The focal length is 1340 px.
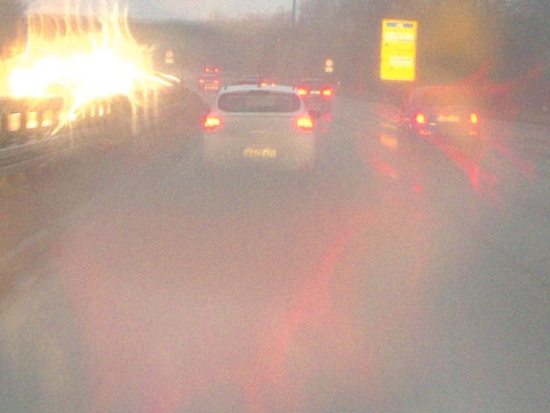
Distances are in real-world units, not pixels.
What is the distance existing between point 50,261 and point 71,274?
66 cm

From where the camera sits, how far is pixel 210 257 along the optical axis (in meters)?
18.5

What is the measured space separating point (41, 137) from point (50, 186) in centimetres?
103

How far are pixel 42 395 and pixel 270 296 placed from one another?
39.0 feet

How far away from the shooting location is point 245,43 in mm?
18645

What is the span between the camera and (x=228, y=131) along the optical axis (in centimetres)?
1862

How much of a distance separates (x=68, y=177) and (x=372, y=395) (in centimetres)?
1344

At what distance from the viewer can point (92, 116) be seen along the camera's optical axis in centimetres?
2520

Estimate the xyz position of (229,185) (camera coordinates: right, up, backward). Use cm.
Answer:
(-63, 29, -1857)

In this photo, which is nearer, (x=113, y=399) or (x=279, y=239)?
(x=113, y=399)

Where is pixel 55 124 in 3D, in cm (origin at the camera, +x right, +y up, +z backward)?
(-349, 125, -2145)

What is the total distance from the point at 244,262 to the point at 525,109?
1178 cm

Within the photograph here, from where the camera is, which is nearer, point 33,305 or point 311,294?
point 33,305

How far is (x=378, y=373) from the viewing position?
7.21 meters

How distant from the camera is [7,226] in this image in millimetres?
13235

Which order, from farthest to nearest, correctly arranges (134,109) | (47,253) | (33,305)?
(134,109)
(47,253)
(33,305)

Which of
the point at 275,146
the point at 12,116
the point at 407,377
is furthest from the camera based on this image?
the point at 275,146

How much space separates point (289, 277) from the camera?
18.7 m

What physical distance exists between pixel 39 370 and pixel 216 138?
11.2 m

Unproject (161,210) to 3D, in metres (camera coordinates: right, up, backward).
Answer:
(-1.55, -0.04, -18.60)

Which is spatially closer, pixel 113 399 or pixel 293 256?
pixel 113 399

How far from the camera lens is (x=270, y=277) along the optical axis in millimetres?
18693

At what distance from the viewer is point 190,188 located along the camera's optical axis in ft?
61.2
